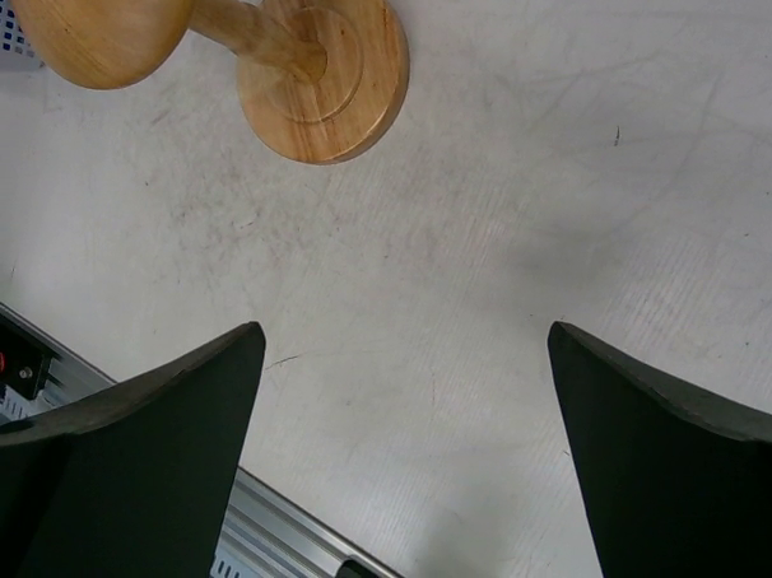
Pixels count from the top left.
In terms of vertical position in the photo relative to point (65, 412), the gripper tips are further up.
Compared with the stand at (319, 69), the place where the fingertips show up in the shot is lower.
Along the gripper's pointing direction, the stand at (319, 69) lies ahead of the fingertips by 0.298 metres.
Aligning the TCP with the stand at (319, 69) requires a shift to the left.
